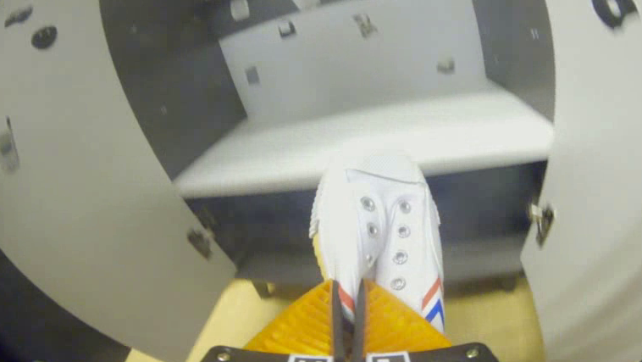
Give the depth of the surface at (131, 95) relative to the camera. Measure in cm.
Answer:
about 27.8 cm
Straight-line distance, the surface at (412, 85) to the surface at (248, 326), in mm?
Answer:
about 580 mm
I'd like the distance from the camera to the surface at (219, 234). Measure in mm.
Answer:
about 387 mm
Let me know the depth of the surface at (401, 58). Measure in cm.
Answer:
about 41.3 cm
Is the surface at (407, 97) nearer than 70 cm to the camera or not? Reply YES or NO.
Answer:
YES
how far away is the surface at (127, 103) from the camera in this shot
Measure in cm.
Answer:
about 27.1 cm
